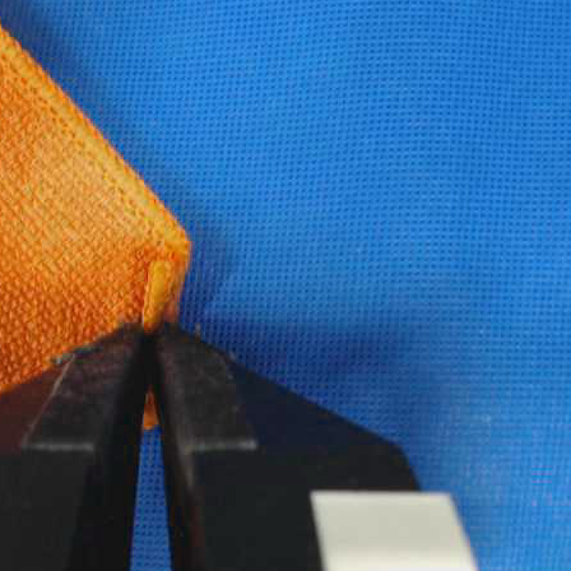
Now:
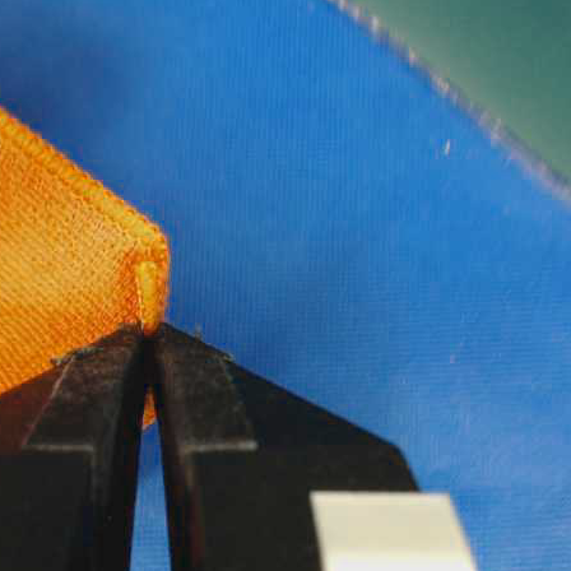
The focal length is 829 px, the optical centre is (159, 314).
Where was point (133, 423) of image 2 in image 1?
on the gripper
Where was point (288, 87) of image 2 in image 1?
out of view
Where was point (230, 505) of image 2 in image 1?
on the gripper
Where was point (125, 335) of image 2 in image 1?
on the gripper
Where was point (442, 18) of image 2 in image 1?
out of view
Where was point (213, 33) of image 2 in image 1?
out of view
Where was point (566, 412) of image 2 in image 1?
out of view
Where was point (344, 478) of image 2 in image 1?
on the gripper
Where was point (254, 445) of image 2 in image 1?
on the gripper
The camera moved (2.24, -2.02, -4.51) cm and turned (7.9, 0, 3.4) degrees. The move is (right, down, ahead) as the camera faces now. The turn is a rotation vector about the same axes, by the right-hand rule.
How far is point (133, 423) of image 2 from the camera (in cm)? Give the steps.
In image 1: it moves with the camera, so can't triangulate
Depth ≈ 13.5 cm
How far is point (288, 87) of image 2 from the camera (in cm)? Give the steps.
In image 1: out of view, so can't triangulate
Depth ≈ 24.1 cm
